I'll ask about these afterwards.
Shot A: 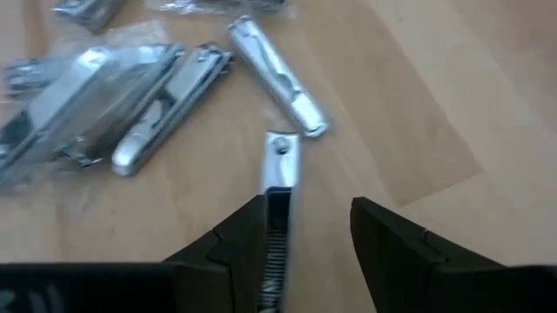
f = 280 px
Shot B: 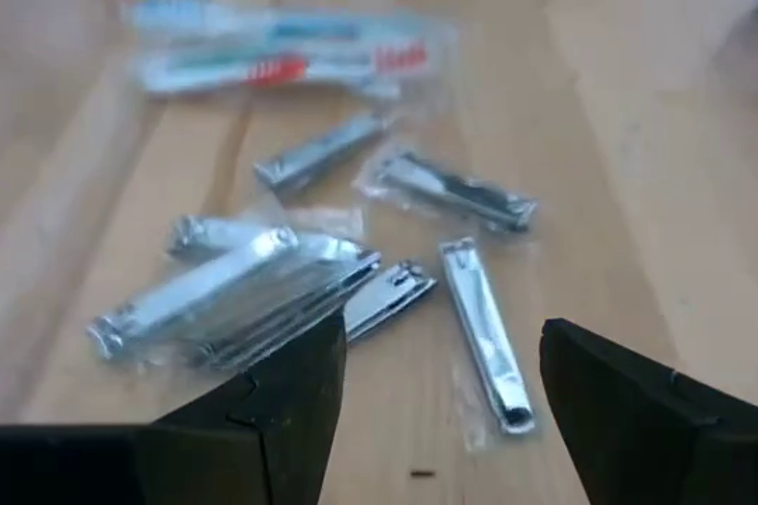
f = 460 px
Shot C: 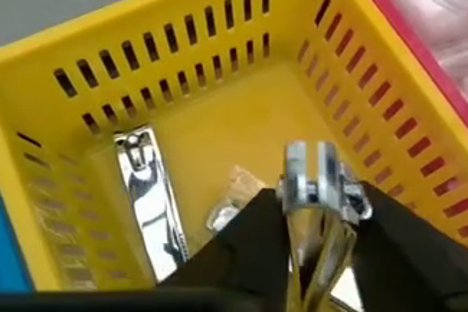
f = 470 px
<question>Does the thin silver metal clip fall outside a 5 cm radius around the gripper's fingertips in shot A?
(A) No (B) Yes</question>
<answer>B</answer>
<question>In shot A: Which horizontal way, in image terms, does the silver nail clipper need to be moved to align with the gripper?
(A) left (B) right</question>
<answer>B</answer>
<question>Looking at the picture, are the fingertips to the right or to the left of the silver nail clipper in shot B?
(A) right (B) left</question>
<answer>B</answer>
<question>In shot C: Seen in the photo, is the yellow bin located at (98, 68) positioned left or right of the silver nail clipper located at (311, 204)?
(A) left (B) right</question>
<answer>A</answer>
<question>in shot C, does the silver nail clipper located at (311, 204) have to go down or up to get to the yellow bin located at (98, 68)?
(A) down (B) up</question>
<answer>B</answer>
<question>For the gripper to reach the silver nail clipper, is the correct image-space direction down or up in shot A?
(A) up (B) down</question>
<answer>A</answer>
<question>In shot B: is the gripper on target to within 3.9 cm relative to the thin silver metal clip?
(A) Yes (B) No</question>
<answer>A</answer>
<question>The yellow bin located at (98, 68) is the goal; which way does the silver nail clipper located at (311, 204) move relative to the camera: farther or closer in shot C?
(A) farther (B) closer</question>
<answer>A</answer>
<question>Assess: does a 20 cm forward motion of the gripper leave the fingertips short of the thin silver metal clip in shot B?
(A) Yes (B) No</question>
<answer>B</answer>
